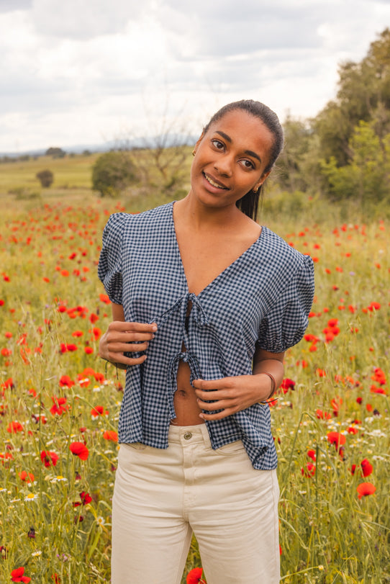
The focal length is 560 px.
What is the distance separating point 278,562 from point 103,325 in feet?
11.2

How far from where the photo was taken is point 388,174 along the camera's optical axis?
1332 centimetres

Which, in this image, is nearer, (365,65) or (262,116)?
(262,116)

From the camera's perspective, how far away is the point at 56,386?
2402 mm

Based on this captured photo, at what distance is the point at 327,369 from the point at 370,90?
53.0ft

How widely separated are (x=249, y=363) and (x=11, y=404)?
1.28 m

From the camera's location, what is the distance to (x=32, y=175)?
1939 inches

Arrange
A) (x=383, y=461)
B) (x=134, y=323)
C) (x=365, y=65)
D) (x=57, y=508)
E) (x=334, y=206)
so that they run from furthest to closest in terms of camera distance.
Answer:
(x=365, y=65), (x=334, y=206), (x=383, y=461), (x=57, y=508), (x=134, y=323)

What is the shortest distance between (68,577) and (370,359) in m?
2.82

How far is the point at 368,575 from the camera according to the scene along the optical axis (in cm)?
189

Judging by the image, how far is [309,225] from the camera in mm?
10609

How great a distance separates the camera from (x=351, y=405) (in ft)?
11.0

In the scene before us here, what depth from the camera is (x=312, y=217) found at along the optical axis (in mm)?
11781

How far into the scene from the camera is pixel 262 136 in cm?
152

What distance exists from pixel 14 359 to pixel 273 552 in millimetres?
1599

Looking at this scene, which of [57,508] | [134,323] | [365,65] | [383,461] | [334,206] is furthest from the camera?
[365,65]

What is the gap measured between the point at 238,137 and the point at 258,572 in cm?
115

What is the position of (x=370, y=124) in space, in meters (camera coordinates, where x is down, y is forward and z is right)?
(-4.31, 14.38, 4.53)

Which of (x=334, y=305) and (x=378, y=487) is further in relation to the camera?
(x=334, y=305)

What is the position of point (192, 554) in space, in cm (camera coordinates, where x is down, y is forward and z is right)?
(102, 216, -1)

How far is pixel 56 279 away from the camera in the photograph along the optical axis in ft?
20.1

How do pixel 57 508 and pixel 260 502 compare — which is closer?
pixel 260 502

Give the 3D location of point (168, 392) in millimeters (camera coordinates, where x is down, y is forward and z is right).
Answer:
(265, 1475, -71)
